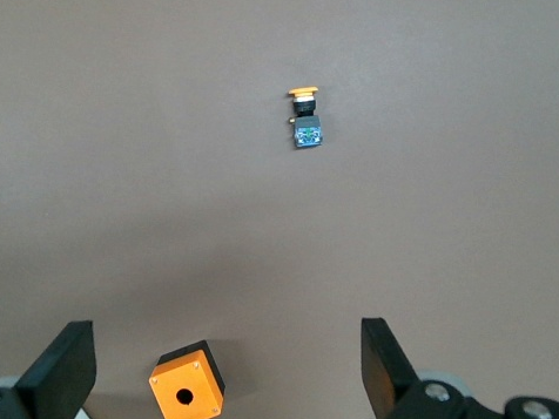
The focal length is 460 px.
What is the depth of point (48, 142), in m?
0.637
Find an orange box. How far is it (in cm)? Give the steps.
Position in the image: (188, 386)
Edges: (155, 400), (217, 375)
Size in the image = √((217 − 155)² + (400 − 375)²) = 67 px
True size ≈ 8.5 cm
Distance from the camera = focal length × true size ÷ size in the image = 460 × 8.5 ÷ 67 = 58.4 cm
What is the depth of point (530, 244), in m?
0.621
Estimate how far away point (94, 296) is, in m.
0.645
